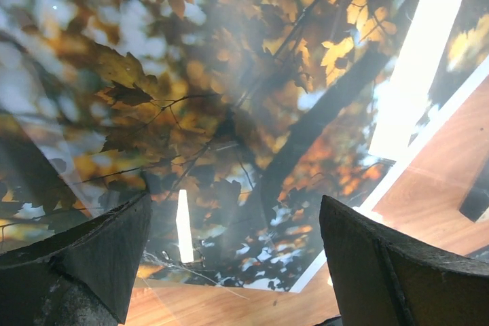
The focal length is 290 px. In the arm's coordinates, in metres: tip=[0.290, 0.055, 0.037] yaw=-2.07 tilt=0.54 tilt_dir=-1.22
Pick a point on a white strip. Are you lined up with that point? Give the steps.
White strip: pixel (182, 214)
Spot straight below the gripper: (219, 178)
Error right in the picture ≈ -0.023 m
Error up in the picture ≈ -0.021 m
Picture right, in the arm's axes = (cos(yaw), sin(yaw)) = (cos(-2.07), sin(-2.07)) = (-0.479, -0.878)
Picture up, in the arm's axes = (-sin(yaw), cos(yaw)) = (0.878, -0.479)
Move = error right · picture right + error up · picture up = -0.023 · (-0.479, -0.878) + (-0.021) · (0.878, -0.479) = (-0.007, 0.030) m
Goal = tip + move = (0.290, 0.055) + (-0.007, 0.030) = (0.283, 0.085) m
Length of the move = √((-0.007)² + 0.030²) = 0.031 m
Lined up (within 0.02 m)? 0.031 ≥ 0.02, so no
